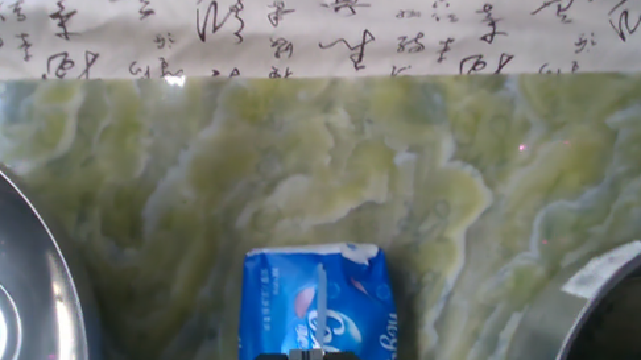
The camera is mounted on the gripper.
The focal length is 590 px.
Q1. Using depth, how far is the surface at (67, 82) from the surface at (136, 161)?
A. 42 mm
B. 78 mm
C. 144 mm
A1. B.

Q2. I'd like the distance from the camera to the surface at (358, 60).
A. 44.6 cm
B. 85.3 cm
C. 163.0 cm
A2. A.

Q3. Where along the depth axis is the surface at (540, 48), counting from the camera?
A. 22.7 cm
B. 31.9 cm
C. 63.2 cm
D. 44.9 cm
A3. D.

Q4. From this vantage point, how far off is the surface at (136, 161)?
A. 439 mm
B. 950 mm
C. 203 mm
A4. A.

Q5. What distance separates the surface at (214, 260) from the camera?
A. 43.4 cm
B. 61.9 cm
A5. A.

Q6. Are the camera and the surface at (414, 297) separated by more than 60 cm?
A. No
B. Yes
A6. A.

